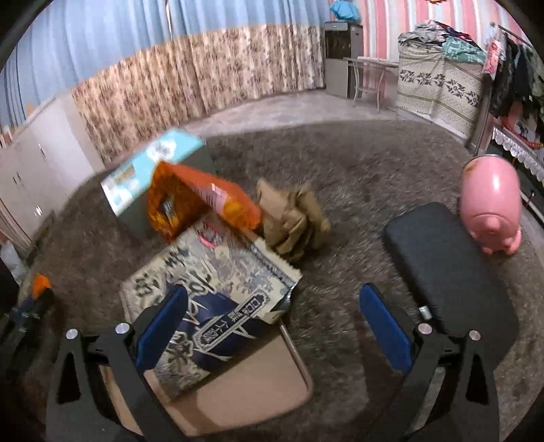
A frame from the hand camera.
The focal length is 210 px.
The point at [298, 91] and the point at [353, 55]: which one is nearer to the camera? point at [353, 55]
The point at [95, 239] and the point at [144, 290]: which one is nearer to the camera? point at [144, 290]
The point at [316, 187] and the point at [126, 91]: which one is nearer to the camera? point at [316, 187]
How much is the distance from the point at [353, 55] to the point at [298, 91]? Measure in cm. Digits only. 86
